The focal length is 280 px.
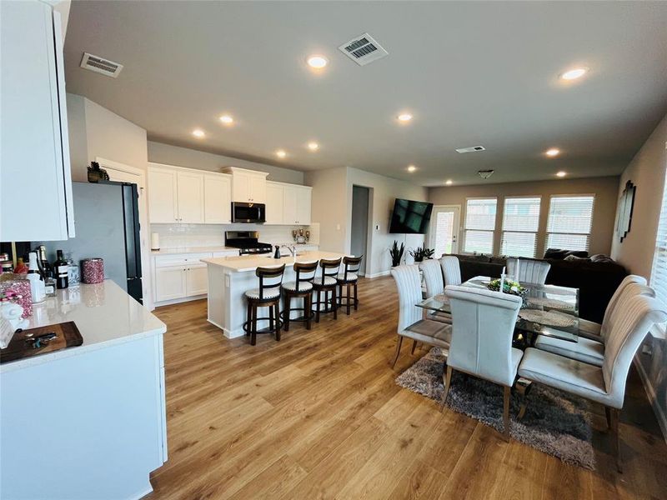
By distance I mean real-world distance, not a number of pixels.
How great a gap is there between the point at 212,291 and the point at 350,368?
2.07 metres

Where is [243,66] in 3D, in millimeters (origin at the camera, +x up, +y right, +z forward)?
(1471, -724, 2279)

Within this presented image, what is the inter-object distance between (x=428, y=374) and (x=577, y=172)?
6213 millimetres

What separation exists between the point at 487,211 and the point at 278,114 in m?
7.13

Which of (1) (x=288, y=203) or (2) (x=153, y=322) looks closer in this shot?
(2) (x=153, y=322)

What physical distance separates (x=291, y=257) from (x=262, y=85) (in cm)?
211

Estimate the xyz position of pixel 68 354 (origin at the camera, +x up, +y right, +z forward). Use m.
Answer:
(-0.43, -1.09, 1.18)

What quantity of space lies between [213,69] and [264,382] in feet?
8.80

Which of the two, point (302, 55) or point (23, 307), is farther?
point (302, 55)

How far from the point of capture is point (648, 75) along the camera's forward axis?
2191 mm

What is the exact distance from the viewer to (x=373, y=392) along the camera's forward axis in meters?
2.42

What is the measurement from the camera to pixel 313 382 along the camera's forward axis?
2529 mm

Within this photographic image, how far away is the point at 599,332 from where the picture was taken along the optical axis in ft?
8.30

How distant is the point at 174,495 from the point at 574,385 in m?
2.42

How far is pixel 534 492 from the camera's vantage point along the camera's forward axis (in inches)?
61.3

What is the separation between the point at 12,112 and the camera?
3.43ft

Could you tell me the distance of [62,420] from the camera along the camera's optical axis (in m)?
1.19

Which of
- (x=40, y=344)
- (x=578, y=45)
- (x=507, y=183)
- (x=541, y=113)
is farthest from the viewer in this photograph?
(x=507, y=183)

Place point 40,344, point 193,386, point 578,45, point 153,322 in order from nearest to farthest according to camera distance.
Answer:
point 40,344 < point 153,322 < point 578,45 < point 193,386

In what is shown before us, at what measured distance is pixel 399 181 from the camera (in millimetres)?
7902

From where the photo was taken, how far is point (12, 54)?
1037 millimetres

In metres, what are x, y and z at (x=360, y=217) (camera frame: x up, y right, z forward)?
(0.87, 0.74, 7.73)

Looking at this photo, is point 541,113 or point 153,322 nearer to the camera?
point 153,322
